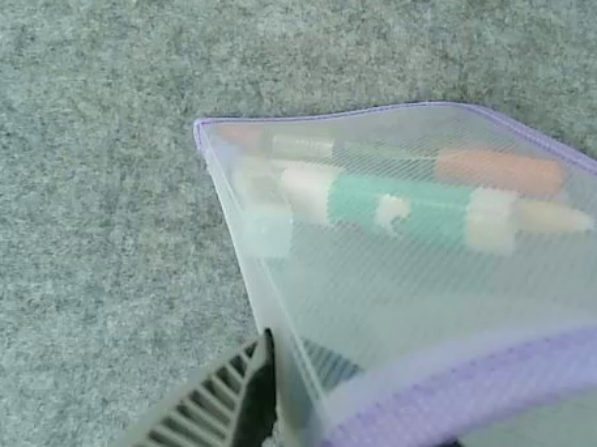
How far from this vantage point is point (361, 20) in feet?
0.940

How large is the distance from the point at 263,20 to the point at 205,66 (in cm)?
3.5

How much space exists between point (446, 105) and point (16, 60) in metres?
0.197

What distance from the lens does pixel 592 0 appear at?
11.64 inches

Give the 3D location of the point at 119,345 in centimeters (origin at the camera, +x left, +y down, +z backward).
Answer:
(7.9, 5.4, -26.2)

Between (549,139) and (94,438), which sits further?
(549,139)

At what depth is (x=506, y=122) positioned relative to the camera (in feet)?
0.913

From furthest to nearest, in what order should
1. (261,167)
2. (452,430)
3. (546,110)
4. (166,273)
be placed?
(546,110)
(166,273)
(261,167)
(452,430)

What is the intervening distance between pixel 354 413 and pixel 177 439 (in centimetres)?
2.9

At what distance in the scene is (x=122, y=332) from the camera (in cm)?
26.3

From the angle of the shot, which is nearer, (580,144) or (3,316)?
(3,316)

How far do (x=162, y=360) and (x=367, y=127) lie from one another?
0.138 m

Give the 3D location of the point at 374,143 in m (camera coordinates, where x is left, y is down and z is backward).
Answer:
(-0.033, -0.034, -0.254)

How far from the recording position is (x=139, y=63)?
10.90 inches

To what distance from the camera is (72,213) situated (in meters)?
0.268

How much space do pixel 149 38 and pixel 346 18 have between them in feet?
0.303

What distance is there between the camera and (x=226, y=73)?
11.00 inches

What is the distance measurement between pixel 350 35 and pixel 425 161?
0.079 meters

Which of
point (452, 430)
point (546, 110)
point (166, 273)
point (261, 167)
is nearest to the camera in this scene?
point (452, 430)

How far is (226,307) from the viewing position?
0.875 feet

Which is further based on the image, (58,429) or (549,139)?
(549,139)

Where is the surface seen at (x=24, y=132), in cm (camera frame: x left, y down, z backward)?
(12.1, -4.0, -27.1)

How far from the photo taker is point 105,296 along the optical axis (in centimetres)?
26.4
